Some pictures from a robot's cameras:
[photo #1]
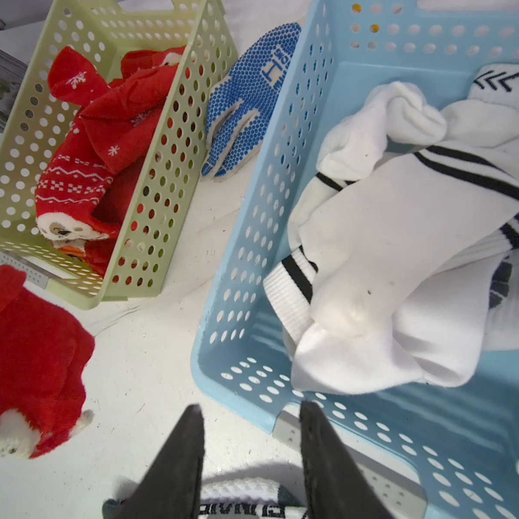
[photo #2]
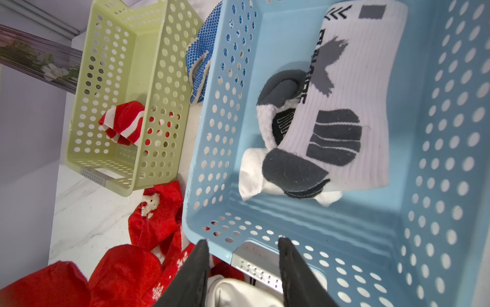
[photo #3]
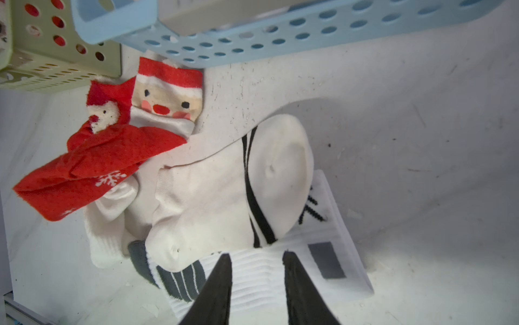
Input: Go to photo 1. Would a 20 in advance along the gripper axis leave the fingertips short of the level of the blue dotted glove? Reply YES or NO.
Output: NO
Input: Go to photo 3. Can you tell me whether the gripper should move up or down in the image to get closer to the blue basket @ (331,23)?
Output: up
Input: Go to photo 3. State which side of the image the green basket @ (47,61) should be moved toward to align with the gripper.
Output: right
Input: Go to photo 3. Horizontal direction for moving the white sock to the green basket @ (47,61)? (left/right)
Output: left
